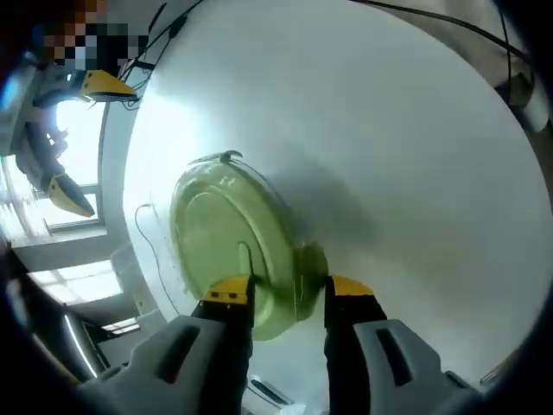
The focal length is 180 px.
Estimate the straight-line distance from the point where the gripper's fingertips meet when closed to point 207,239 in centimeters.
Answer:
6.7

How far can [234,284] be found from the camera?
88 mm

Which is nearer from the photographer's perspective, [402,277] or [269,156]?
[402,277]

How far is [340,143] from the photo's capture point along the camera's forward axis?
0.480 feet

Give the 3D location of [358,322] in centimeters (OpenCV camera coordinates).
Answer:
(3.2, 5.3, 5.9)

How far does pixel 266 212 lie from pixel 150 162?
0.479 meters

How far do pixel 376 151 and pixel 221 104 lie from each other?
0.684ft

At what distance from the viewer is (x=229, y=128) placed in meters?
0.217

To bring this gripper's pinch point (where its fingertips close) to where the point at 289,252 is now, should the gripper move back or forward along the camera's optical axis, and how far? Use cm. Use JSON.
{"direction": "back", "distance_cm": 2.7}

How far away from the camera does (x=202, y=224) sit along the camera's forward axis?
148 millimetres

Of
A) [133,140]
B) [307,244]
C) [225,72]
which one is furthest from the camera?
[133,140]

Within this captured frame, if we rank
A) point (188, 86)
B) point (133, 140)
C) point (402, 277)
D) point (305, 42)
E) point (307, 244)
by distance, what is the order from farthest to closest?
point (133, 140)
point (188, 86)
point (305, 42)
point (402, 277)
point (307, 244)

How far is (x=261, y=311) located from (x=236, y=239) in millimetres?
57

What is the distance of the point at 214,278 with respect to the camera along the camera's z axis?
14.9 cm

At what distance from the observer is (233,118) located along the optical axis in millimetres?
212

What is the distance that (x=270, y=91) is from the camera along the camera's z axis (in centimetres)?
17.8

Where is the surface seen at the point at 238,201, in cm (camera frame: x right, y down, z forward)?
(-2.7, 0.2, 11.2)

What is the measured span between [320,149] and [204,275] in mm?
164

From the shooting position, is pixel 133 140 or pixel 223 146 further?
pixel 133 140

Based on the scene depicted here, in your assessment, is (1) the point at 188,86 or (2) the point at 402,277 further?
(1) the point at 188,86

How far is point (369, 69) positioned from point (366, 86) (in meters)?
0.020

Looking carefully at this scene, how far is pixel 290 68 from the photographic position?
162mm

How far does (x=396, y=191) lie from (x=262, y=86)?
178 mm

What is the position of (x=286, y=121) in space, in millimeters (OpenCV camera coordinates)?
(5, -76, 172)

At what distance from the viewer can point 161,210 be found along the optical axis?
375 millimetres

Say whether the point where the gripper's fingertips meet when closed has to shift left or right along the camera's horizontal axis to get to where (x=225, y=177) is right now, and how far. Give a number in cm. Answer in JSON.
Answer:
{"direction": "left", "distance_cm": 3.4}

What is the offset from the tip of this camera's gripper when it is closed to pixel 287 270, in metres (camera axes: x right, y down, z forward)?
(0.006, -0.010, -0.026)
